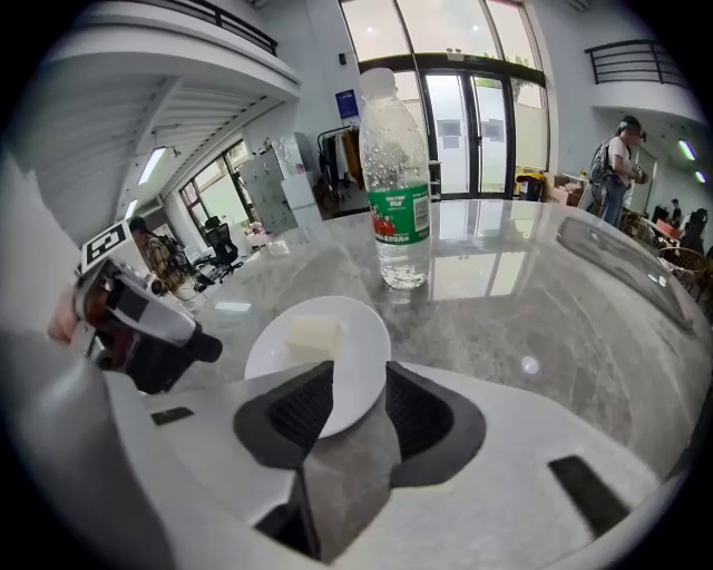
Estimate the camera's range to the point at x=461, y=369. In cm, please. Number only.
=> 12.0
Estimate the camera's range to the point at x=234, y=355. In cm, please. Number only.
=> 18.0
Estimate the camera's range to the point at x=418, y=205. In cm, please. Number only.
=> 14.5
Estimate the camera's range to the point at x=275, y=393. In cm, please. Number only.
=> 6.3
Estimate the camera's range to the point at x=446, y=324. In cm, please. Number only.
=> 15.8
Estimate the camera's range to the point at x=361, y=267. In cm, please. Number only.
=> 27.5
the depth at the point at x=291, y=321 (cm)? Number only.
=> 19.8
